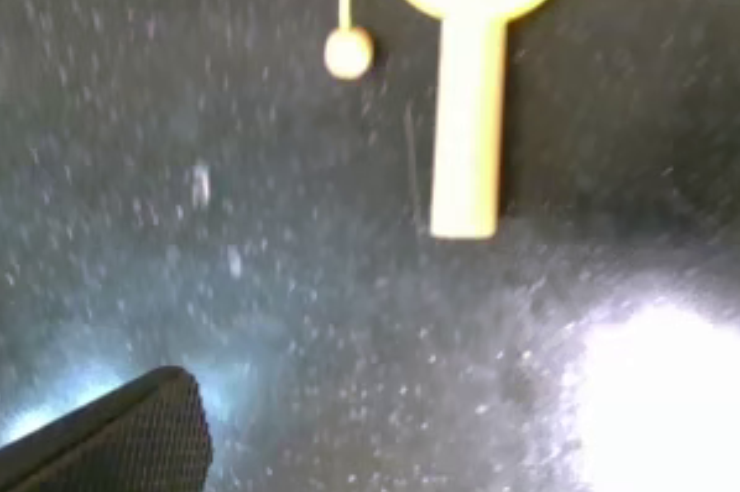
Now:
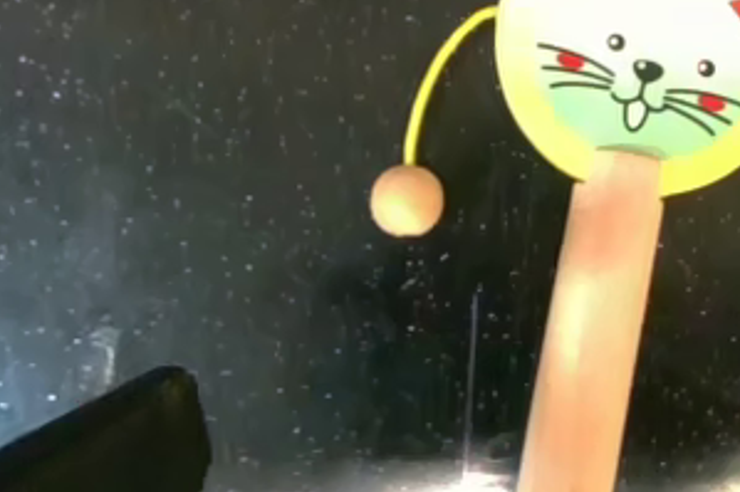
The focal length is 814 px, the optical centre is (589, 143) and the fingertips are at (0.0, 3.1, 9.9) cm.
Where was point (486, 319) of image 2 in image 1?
[417, 122]
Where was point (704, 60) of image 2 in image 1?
out of view
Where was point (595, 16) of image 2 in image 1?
out of view
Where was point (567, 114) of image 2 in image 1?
out of view
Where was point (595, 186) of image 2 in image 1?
[451, 20]
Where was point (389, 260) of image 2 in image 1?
[351, 96]
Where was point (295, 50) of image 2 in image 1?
out of view
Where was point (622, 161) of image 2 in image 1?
[467, 0]
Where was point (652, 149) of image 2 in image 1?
out of view
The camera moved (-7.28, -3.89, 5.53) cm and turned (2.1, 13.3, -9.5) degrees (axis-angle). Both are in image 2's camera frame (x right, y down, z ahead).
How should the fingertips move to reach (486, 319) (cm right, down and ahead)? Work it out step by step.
In image 1: (417, 122)
Lens distortion: small
With the camera's turn undone = (417, 122) rotated by (-2.1, -13.3, 9.5) degrees = (211, 104)
Parallax in x = 211 - 486 = -275 px
Pixels from centre = 211 - 589 = -378 px
Depth = (focal length * move right - pixels from centre * move ahead) / parallax = (814 * (-7.28) - (-378) * 5.53) / (-275) = (-5925.92 - (-2090.34)) / (-275) = -3835.58 / (-275) = 13.9 cm
Right of the camera = (x - centre x) * depth / focal length = (486 - 589) * 13.9 / 814 = -1.8 cm
Down from the camera = (y - centre y) * depth / focal length = (319 - 143) * 13.9 / 814 = 3.0 cm
From the fingertips = (right, down, depth) - fingertips = (-1.8, 3.0, 13.9) - (0.0, 3.1, 9.9) = (-1.8, -0.1, 4.0) cm
Between the fingers? no
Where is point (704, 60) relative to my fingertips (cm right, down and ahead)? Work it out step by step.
In image 1: out of view, so can't triangulate
Depth by eye ≈ 13.0 cm
Right of the camera = (x - centre x) * depth / focal length = (704 - 589) * 13.0 / 814 = 1.8 cm
Down from the camera = (y - centre y) * depth / focal length = (60 - 143) * 13.0 / 814 = -1.3 cm
From the fingertips = (right, down, depth) - fingertips = (1.8, -1.3, 13.0) - (0.0, 3.1, 9.9) = (1.8, -4.4, 3.1) cm
Between the fingers? no
